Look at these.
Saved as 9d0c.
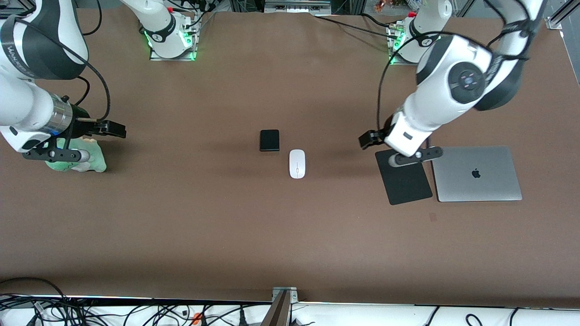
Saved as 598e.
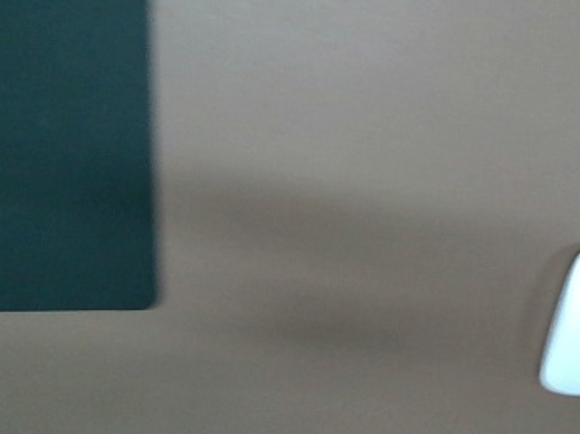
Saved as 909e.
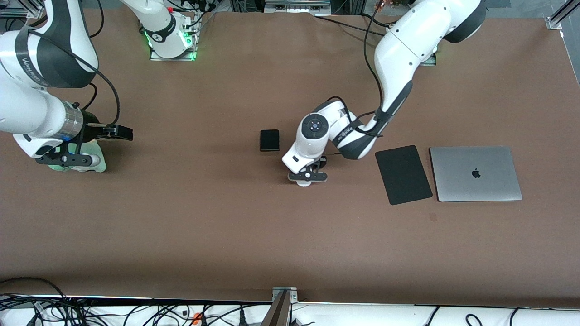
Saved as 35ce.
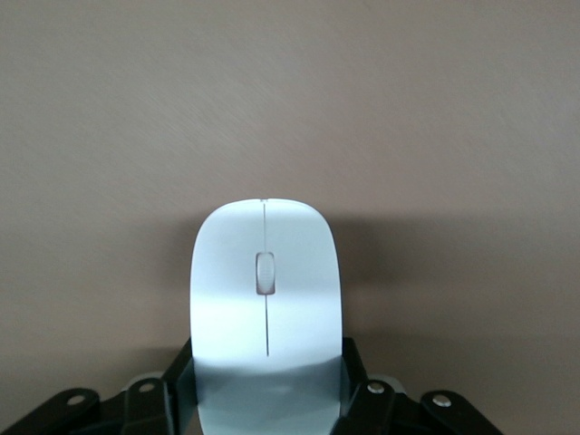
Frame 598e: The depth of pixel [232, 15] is 392 mm.
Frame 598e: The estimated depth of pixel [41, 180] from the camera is 411 mm.
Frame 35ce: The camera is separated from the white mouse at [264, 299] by 131 mm.
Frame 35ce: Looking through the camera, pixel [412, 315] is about 162 mm away.
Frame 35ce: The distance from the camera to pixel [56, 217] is 150 mm.
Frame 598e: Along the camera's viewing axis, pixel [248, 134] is 409 mm out.
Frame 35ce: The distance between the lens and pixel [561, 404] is 172 mm.
